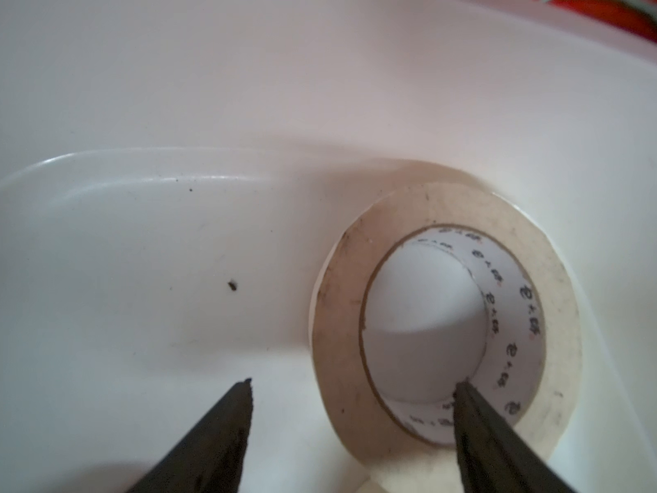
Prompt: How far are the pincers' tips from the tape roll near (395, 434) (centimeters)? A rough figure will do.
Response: 2 cm

